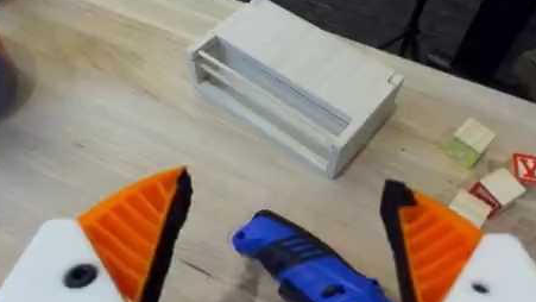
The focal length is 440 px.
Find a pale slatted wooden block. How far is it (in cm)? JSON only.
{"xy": [295, 82], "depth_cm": 40.5}
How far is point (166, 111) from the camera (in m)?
0.45
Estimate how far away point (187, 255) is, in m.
0.37
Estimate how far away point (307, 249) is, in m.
0.34
